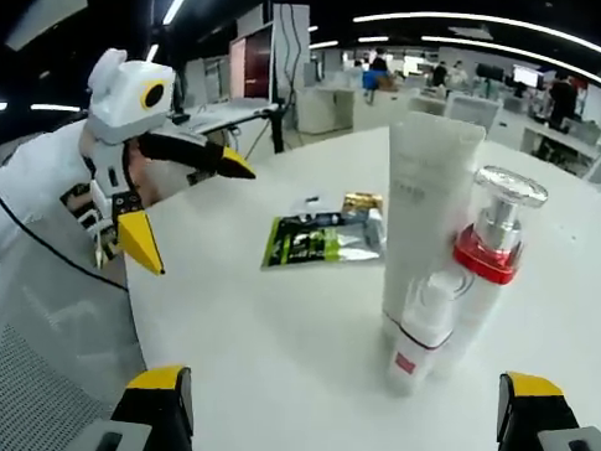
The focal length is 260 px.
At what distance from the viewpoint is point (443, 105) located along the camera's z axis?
82.74 inches

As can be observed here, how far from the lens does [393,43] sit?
4.18 metres

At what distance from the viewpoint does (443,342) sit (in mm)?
117

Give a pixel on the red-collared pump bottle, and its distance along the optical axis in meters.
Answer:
[488, 269], 0.103 meters

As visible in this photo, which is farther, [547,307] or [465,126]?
[547,307]

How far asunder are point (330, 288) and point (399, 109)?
2654 mm

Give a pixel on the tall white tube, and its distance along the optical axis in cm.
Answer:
[426,211], 13.3 cm

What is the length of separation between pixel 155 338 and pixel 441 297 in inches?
11.01

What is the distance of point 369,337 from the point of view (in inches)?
8.47

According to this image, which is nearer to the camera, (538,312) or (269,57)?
(538,312)

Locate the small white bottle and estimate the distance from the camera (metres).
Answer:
[420, 337], 0.118 metres

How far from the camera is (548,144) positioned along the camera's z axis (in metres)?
2.02

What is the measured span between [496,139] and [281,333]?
2.35 meters

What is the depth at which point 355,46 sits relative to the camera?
4461mm

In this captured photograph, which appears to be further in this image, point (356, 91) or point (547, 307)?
point (356, 91)

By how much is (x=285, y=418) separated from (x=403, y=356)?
106 millimetres

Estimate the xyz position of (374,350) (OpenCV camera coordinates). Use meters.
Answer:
(0.062, 0.108, 0.203)

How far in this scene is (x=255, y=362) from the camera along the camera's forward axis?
0.21 metres

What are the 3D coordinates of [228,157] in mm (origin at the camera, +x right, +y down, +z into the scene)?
(-80, -74, 275)

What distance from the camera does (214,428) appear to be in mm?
157
